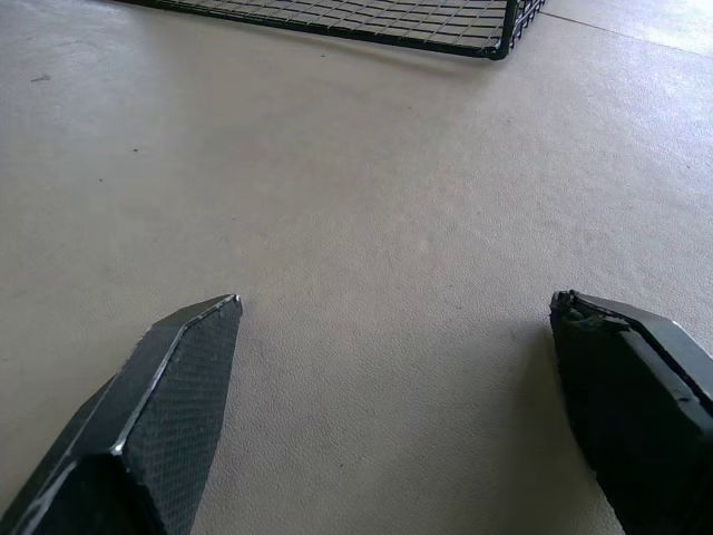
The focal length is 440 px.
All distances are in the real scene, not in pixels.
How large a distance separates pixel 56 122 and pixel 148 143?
0.047 meters

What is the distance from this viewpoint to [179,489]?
66 mm

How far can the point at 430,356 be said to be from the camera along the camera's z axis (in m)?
0.099

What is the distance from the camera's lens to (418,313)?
10.7 cm

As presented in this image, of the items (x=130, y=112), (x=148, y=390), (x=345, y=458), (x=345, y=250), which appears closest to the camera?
(x=148, y=390)

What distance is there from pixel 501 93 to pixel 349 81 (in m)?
0.063

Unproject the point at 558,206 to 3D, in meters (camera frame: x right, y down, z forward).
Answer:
(0.061, -0.018, 0.129)

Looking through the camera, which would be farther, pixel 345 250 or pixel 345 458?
pixel 345 250

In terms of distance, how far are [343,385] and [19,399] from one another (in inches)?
2.80

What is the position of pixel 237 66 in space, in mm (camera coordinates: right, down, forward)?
(-50, -88, 194)

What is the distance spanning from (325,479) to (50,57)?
0.787 feet

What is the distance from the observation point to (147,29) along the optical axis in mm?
237

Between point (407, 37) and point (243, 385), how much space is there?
0.176 meters

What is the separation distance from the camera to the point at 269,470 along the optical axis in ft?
0.275

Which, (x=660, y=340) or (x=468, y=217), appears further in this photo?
(x=468, y=217)

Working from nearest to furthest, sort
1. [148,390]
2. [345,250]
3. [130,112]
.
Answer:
1. [148,390]
2. [345,250]
3. [130,112]

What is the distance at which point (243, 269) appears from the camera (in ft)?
0.391

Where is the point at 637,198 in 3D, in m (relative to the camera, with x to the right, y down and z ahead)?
(0.085, -0.020, 0.130)

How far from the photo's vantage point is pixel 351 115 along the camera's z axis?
6.65 inches

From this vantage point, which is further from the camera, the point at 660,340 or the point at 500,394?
the point at 500,394

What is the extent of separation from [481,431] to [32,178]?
15.9cm

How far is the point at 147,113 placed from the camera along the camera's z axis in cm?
17.0

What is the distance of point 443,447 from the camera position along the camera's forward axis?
8.5 cm
